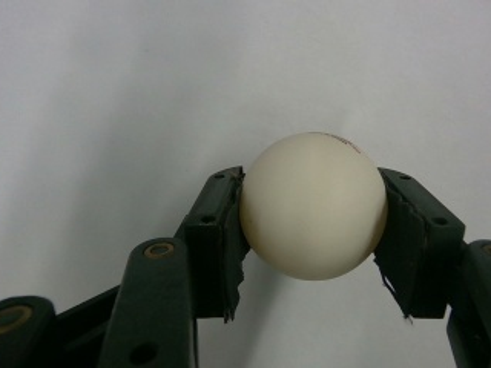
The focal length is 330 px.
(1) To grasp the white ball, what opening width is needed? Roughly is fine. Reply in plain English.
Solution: Somewhere near 3 cm.
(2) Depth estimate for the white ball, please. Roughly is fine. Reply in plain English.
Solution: I'd say 7 cm.
